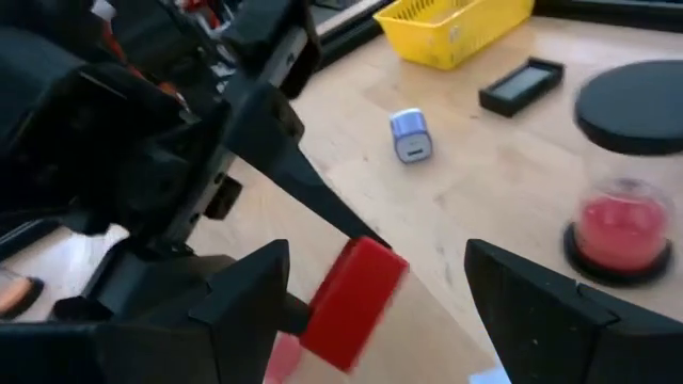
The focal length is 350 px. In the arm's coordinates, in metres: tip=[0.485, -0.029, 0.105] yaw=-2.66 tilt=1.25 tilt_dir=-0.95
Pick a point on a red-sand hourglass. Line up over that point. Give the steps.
Red-sand hourglass: at (630, 101)
Where the gripper would land: (376, 251)
Offset right in the image ≈ 0.099 m
Offset up in the image ≈ 0.047 m
Image right, in the arm's axes = (cos(yaw), sin(yaw)) = (cos(-2.66), sin(-2.66)) = (-0.886, -0.463)
Image up, in the arm's axes = (-sin(yaw), cos(yaw)) = (0.463, -0.886)
Move = offset right × image right + offset up × image up = 0.099 × (-0.886, -0.463) + 0.047 × (0.463, -0.886) = (-0.066, -0.087) m
Goal = tip + move = (0.485, -0.029) + (-0.066, -0.087) = (0.419, -0.116) m
Distance to move = √((-0.066)² + (-0.087)²) = 0.109 m
Already lined up (within 0.02 m)? 0.109 ≥ 0.02, so no
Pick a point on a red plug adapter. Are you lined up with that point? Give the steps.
Red plug adapter: at (354, 293)
Where the gripper would land: (376, 251)
Offset right in the image ≈ -0.005 m
Offset up in the image ≈ -0.016 m
Image right, in the arm's axes = (cos(yaw), sin(yaw)) = (cos(-2.66), sin(-2.66)) = (-0.886, -0.463)
Image up, in the arm's axes = (-sin(yaw), cos(yaw)) = (0.463, -0.886)
Move = offset right × image right + offset up × image up = -0.005 × (-0.886, -0.463) + (-0.016) × (0.463, -0.886) = (-0.003, 0.016) m
Goal = tip + move = (0.485, -0.029) + (-0.003, 0.016) = (0.482, -0.013) m
Distance to move = √((-0.003)² + 0.016²) = 0.016 m
Lined up (within 0.02 m)? 0.016 < 0.02, so yes
